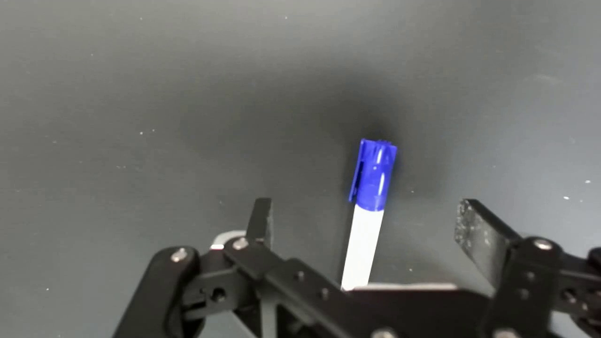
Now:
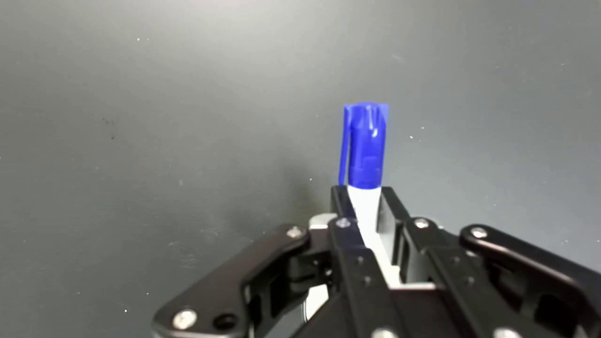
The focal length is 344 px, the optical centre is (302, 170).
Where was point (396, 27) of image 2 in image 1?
[548, 24]
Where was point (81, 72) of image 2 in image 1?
[91, 187]
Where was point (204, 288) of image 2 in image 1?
on the gripper
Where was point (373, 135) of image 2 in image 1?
moved
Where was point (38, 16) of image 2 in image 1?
[13, 128]
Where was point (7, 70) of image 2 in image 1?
[12, 200]
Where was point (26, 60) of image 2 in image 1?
[27, 184]
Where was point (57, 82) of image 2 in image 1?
[70, 203]
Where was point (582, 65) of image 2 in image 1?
out of view
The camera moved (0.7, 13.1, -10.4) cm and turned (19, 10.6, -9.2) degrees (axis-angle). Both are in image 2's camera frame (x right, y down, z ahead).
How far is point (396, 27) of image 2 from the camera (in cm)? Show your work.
In image 1: (548, 24)
Lens distortion: small
Without the rotation = (548, 24) rotated by (-19, -10.6, 9.2) degrees = (460, 183)
Parallax in y = 183 - 27 = 156 px
Pixels from centre = 183 - 170 = 13 px
Depth = (focal length * move down - pixels from centre * move ahead) / parallax = (344 * 13.1 - 13 * (-10.4)) / 156 = (4506.4 - (-135.2)) / 156 = 4641.6 / 156 = 29.8 cm
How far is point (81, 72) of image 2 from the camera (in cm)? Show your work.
In image 1: (91, 187)
Lens distortion: small
Without the rotation = (91, 187) rotated by (-19, -10.6, 9.2) degrees = (-38, 271)
Parallax in y = 271 - 72 = 199 px
Pixels from centre = 271 - 170 = 101 px
Depth = (focal length * move down - pixels from centre * move ahead) / parallax = (344 * 13.1 - 101 * (-10.4)) / 199 = (4506.4 - (-1050.4)) / 199 = 5556.8 / 199 = 27.9 cm
